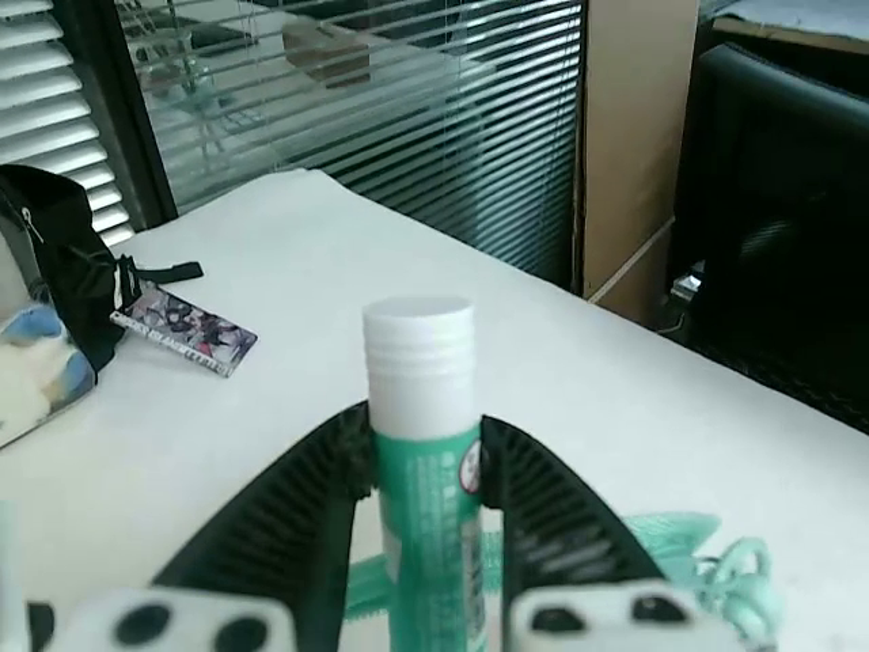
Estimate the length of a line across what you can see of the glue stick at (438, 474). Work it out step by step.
Actual size ≈ 2.0 cm
Edge pixels: (379, 478), (478, 472)
Apparent size = sqrt((478 - 379)^2 + (478 - 472)^2) = 99 px
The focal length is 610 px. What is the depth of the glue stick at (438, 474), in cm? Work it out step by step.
Distance from the camera = focal length * actual size / apparent size = 610 * 2.0 / 99 = 12.3 cm
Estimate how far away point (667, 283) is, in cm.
152.7
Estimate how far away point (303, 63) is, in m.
0.71
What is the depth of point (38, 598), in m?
0.34
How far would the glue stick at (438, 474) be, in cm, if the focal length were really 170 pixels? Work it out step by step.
Distance from the camera = focal length * actual size / apparent size = 170 * 2.0 / 99 = 3.4 cm
